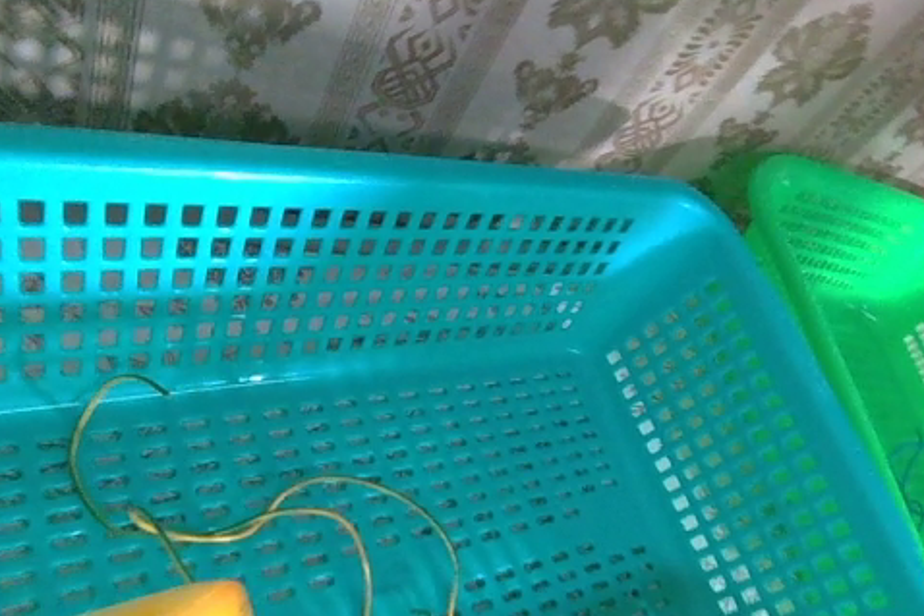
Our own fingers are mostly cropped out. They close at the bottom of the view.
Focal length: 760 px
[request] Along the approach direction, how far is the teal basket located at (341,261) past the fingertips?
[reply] 20.2 cm ahead.
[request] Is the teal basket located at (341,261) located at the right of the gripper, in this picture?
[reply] No.
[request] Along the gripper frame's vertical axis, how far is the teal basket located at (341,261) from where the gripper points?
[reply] Shift 2.7 cm down.
